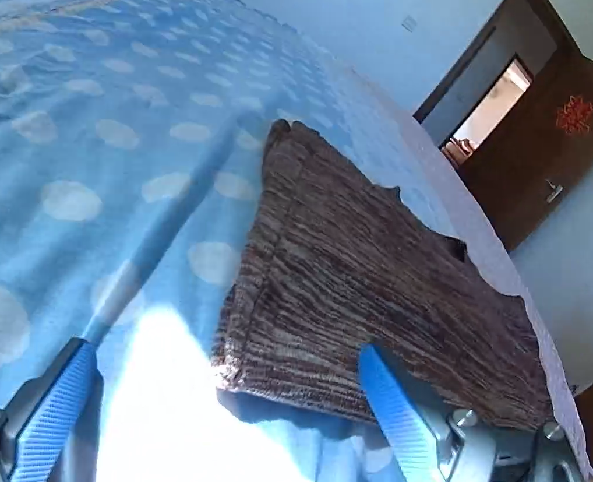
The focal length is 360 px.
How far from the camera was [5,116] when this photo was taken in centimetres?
13.4

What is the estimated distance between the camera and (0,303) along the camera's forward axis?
0.09 m

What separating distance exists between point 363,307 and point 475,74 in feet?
14.78

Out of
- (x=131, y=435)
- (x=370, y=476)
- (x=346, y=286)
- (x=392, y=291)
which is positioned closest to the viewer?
(x=131, y=435)

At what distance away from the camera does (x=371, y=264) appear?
0.754 ft

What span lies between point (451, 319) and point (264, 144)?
207mm

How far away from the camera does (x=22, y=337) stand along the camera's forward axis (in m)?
0.09

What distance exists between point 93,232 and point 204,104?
0.609ft

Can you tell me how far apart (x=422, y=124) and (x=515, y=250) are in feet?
7.67

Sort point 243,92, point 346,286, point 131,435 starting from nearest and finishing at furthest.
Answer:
point 131,435 < point 346,286 < point 243,92

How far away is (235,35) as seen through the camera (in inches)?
21.48

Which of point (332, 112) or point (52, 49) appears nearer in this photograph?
point (52, 49)

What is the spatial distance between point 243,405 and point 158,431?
0.03 m

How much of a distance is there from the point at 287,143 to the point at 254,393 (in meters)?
0.21

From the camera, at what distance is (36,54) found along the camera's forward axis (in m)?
0.19

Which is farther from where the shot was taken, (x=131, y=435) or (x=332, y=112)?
(x=332, y=112)

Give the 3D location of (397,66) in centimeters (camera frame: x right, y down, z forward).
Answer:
(71.1, -112.5, 209.2)

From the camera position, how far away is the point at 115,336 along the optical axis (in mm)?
110

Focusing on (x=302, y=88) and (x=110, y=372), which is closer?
(x=110, y=372)

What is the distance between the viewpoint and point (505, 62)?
346.1cm

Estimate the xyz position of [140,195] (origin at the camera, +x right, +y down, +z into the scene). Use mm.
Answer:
(-78, -23, 167)

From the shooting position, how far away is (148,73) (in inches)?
10.68

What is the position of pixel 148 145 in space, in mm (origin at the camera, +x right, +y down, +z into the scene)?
(-88, -59, 199)
